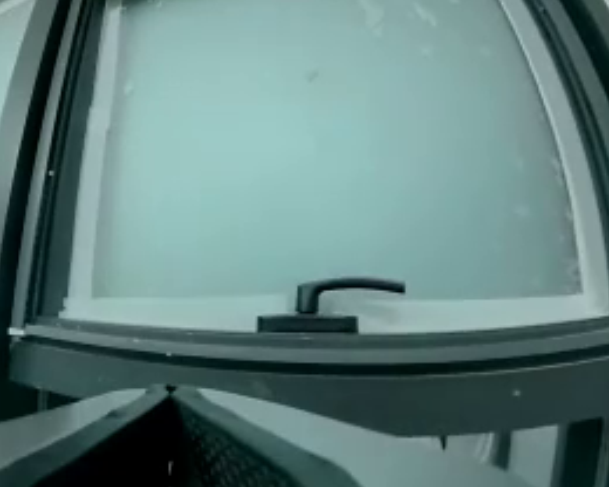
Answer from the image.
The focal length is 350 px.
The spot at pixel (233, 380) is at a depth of 384 millimetres.
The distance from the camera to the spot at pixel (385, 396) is 379 millimetres.
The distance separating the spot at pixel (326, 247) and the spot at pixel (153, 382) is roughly 279 millimetres.
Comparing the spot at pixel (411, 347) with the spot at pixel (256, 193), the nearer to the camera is the spot at pixel (411, 347).
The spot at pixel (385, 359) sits 384 millimetres from the camera.
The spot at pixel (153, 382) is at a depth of 384 millimetres.
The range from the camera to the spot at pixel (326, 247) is 484 millimetres.
